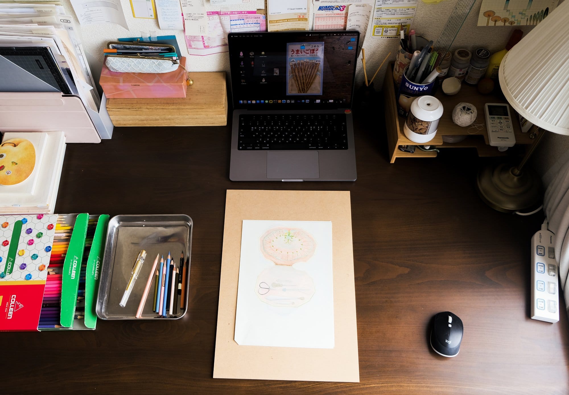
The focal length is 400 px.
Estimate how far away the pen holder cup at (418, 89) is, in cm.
98.1
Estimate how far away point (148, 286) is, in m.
0.907
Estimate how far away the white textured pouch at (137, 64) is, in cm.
100.3
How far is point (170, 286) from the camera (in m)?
0.918
